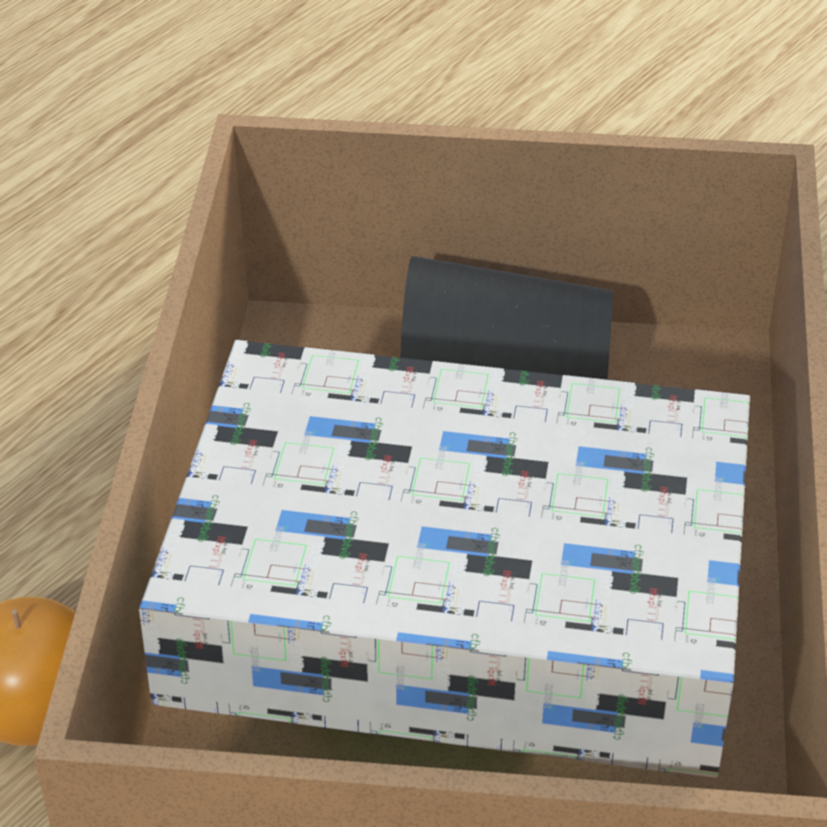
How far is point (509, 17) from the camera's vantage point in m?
1.293

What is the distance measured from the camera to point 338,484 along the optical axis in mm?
801

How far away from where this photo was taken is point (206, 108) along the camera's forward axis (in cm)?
122.5

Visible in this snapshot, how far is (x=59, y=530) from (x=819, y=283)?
1.254 feet

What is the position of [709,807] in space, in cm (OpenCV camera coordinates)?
(10.6, 14.1, 71.6)

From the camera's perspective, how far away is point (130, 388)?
1049mm

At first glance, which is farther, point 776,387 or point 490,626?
point 776,387

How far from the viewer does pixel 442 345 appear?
979 millimetres

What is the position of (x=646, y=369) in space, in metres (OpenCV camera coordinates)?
(0.122, -0.023, 1.051)

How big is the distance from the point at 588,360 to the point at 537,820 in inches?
12.18

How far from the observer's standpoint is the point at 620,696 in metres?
0.741

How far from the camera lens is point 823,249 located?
1124 millimetres

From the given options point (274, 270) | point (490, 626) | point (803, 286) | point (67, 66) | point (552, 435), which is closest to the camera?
point (490, 626)

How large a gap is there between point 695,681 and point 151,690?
21.2 centimetres

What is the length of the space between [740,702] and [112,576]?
0.948 ft

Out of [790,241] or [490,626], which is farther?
[790,241]

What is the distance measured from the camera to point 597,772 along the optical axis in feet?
2.850
